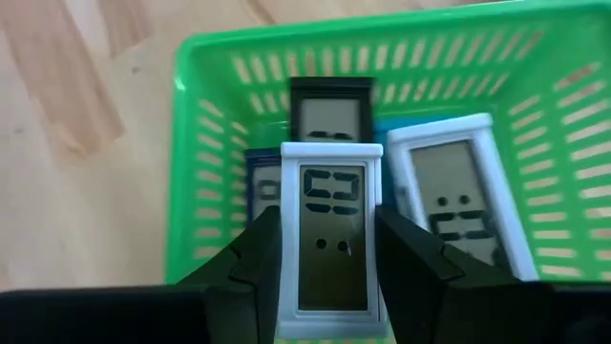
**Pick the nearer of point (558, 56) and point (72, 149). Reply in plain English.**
Point (558, 56), it seems.

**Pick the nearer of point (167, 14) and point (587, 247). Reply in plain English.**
Point (587, 247), it seems.

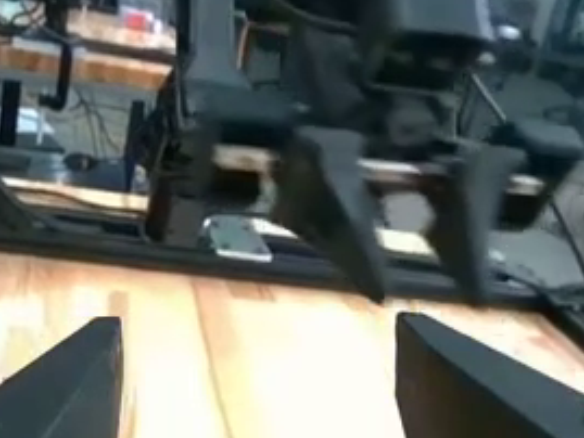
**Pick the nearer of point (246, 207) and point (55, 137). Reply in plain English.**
Point (246, 207), it seems.

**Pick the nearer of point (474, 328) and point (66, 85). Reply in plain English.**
Point (474, 328), it seems.

